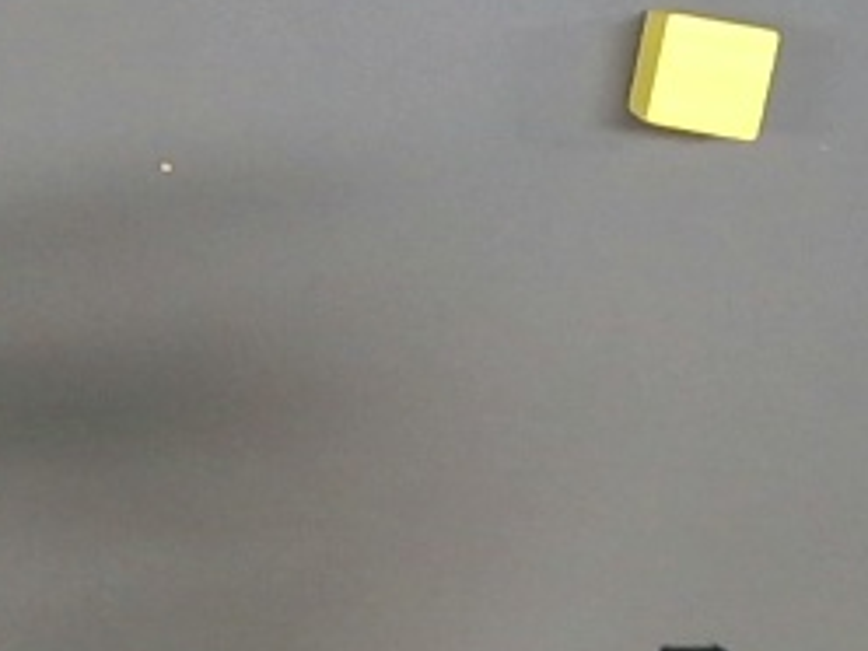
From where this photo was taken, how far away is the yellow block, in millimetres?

I'd say 588 mm.

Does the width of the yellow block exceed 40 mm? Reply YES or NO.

YES.

